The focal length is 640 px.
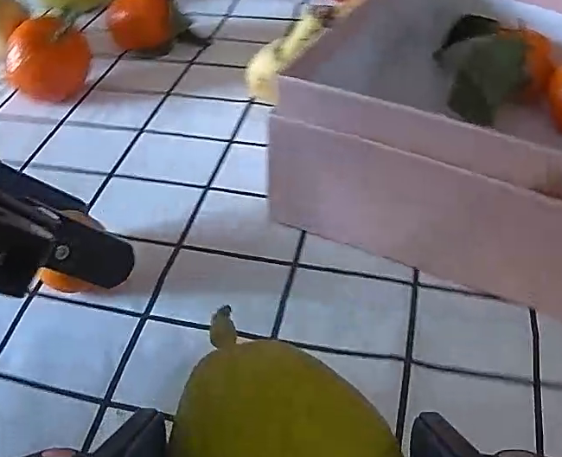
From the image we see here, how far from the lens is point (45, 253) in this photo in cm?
16.0

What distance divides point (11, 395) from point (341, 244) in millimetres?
138

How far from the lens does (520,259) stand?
0.726 feet

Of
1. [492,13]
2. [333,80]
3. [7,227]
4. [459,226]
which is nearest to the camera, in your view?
[7,227]

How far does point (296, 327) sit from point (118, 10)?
245 mm

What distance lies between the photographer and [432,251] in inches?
9.38

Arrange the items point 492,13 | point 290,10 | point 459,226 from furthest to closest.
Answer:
point 290,10
point 492,13
point 459,226

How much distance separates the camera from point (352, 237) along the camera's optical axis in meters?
0.253

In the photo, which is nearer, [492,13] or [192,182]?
[192,182]

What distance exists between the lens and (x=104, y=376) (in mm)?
208

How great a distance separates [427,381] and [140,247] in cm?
12.3

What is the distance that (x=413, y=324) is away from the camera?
227 mm

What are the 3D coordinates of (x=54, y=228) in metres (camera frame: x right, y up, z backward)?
(-0.070, 0.001, -0.191)

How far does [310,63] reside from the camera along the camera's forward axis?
9.90 inches

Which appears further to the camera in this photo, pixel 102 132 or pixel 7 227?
pixel 102 132

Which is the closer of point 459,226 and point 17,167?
point 459,226

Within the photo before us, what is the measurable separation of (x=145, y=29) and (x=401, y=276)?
22.7cm

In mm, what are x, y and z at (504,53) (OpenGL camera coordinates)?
(114, 91, -311)

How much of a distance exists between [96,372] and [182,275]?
0.053 m

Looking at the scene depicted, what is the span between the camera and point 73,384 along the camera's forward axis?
204 millimetres

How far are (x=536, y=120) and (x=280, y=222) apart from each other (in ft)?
0.543

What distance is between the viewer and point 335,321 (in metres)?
0.228

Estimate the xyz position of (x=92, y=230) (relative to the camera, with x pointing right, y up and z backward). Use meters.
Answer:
(-0.062, 0.000, -0.207)
